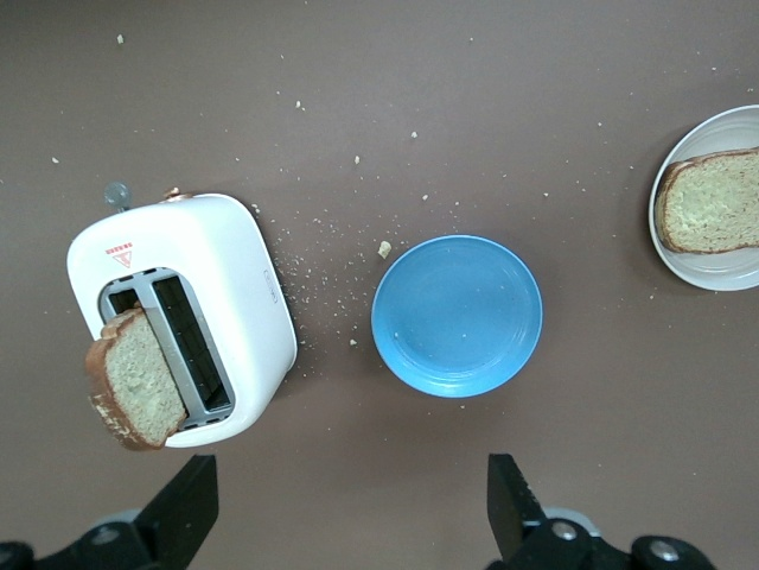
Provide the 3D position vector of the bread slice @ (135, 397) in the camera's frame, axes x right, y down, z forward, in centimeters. (-19.5, 8.5, 36.0)
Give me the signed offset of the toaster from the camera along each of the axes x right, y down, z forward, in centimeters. (-16.4, -2.8, 38.1)
